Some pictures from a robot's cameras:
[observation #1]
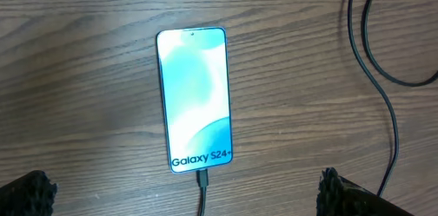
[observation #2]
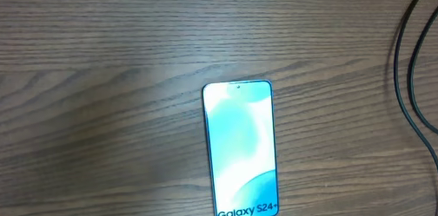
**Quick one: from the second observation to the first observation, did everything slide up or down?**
Up

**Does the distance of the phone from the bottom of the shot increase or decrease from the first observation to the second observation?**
Decrease

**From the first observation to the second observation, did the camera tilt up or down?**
Up

